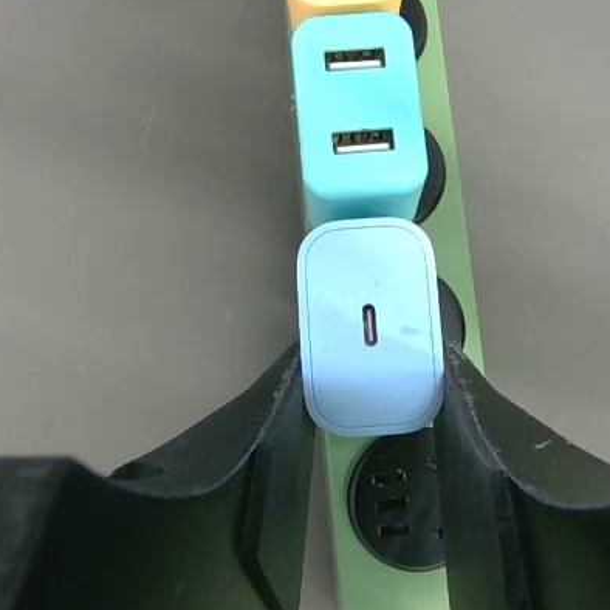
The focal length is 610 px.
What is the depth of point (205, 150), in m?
0.202
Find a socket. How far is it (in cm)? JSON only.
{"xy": [395, 503], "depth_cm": 16.4}
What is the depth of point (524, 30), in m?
0.215
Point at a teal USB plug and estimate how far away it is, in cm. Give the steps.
Position in the image: (359, 123)
Endpoints: (298, 123), (420, 113)
Apparent size = √((420 - 298)² + (123 - 113)²) = 122 px
Actual size ≈ 2.6 cm
Depth = focal length · actual size / apparent size = 610 · 2.6 / 122 = 13.0 cm
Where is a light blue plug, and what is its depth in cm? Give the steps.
Position in the image: (367, 274)
Endpoints: (361, 221), (379, 435)
Apparent size = √((379 - 361)² + (435 - 221)²) = 215 px
Actual size ≈ 4.5 cm
Depth = focal length · actual size / apparent size = 610 · 4.5 / 215 = 12.8 cm
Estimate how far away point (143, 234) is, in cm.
19.7
